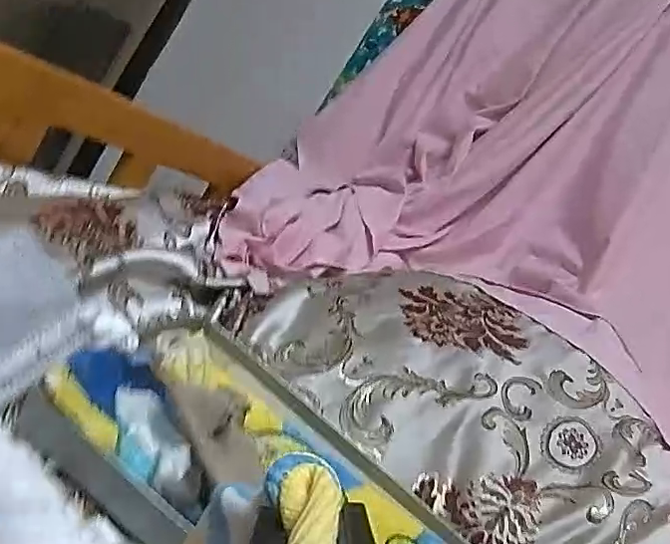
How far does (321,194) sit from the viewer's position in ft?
3.50

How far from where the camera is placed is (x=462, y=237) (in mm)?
1136

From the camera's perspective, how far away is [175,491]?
40.0cm

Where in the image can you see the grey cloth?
(1, 370)

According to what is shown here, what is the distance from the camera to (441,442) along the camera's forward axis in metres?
0.65

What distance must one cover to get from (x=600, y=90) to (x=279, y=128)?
62.2 cm

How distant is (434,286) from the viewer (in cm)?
87.5

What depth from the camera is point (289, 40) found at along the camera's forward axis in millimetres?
1462

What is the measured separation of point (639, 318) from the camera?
0.99 meters

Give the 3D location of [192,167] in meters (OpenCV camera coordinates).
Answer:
(-0.182, -0.136, 0.942)

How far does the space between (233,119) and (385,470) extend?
1.03 metres

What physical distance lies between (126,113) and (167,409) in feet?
1.51

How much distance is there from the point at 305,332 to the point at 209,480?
12.62 inches

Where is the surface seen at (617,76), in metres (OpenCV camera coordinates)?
(0.459, -0.326, 1.120)

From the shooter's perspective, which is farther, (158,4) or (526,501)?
(158,4)

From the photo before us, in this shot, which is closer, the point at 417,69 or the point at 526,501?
the point at 526,501

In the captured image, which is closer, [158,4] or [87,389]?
[87,389]

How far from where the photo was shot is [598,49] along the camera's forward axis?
1138 mm
